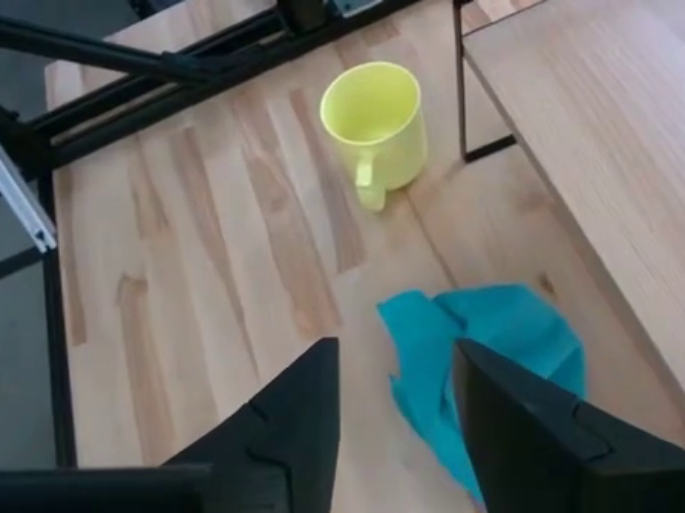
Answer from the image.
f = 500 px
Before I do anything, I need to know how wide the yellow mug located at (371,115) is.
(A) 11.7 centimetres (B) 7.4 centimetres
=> (B)
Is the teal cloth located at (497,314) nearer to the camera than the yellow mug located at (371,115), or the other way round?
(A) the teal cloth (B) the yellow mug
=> (A)
